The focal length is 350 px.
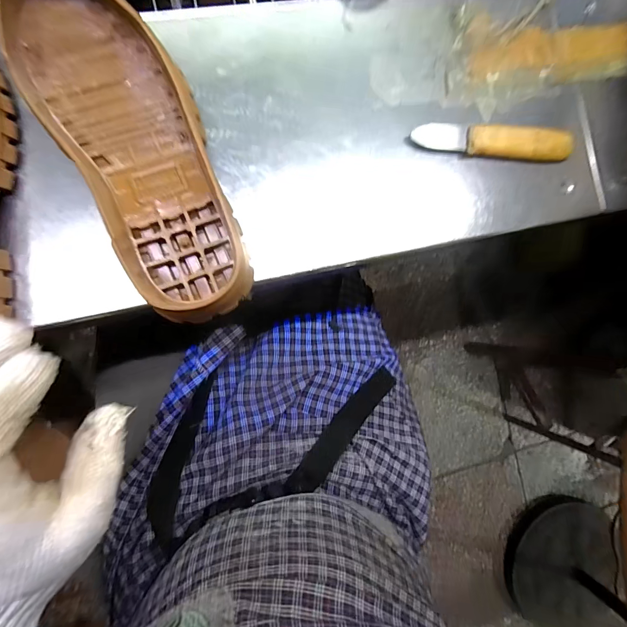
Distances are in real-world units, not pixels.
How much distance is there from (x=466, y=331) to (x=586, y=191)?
0.795 metres

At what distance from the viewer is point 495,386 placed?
1098 millimetres

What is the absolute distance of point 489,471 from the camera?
1.110 m

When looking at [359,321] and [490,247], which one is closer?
[359,321]

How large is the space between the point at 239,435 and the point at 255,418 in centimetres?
2.4

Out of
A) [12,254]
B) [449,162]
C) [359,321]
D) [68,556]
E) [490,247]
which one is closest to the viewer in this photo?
[68,556]

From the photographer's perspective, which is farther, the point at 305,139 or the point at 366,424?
the point at 366,424

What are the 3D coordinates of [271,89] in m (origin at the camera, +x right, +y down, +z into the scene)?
(-0.037, -0.196, 0.308)

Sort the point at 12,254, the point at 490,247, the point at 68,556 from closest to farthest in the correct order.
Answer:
the point at 68,556 → the point at 12,254 → the point at 490,247

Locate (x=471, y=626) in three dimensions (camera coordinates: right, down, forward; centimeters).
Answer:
(47.1, 93.6, 105.4)

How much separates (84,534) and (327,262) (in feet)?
0.819

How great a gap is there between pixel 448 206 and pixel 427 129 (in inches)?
2.77

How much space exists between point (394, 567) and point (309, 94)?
0.438 meters

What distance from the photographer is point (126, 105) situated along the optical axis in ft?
0.925

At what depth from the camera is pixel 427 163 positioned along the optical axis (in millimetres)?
329

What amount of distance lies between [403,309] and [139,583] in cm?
90.9

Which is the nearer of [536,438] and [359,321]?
[359,321]

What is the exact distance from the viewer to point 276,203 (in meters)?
0.311

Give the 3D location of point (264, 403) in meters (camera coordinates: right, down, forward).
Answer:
(-0.056, 0.103, 0.404)

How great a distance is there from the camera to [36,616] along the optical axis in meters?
0.206

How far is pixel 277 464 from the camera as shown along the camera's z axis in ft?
1.282

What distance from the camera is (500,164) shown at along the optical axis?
339 millimetres

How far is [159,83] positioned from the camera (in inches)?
11.25
